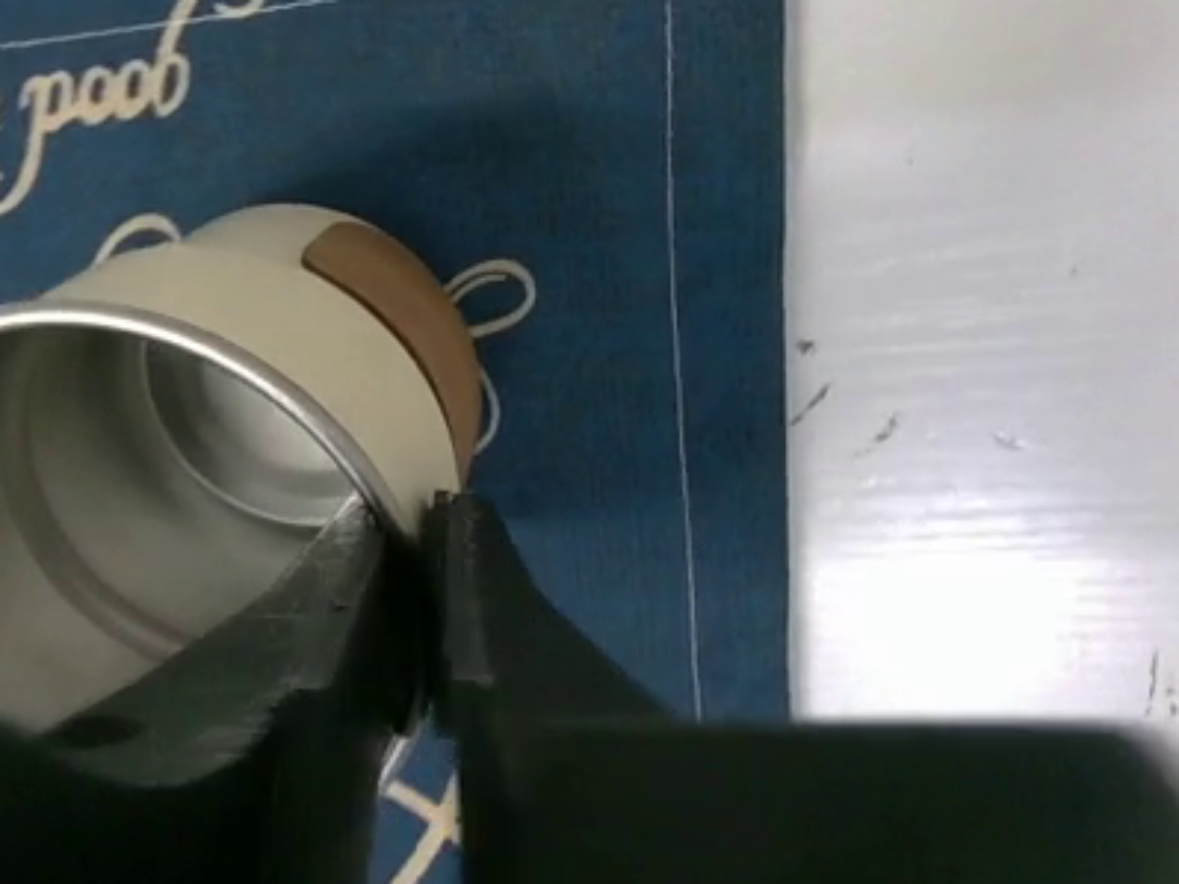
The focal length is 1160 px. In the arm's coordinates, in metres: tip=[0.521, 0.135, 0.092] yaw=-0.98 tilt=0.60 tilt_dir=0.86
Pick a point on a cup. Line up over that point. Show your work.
Cup: at (87, 468)
Spot straight below the gripper: (421, 518)
Error right in the picture ≈ -0.060 m
Error up in the picture ≈ -0.008 m (measured parallel to the ground, though from here the point appears above the landing spot)
Picture right, in the arm's axes = (cos(yaw), sin(yaw)) = (cos(-0.98), sin(-0.98)) = (0.557, -0.830)
Picture up, in the arm's axes = (-sin(yaw), cos(yaw)) = (0.830, 0.557)
Move = error right * picture right + error up * picture up = -0.060 * (0.557, -0.830) + (-0.008) * (0.830, 0.557) = (-0.040, 0.045) m
Target = tip + move = (0.521, 0.135) + (-0.040, 0.045) = (0.481, 0.180) m
Distance to move = sqrt((-0.040)^2 + 0.045^2) = 0.060 m
Lined up to begin with (within 0.02 m)? 0.060 >= 0.02, so no
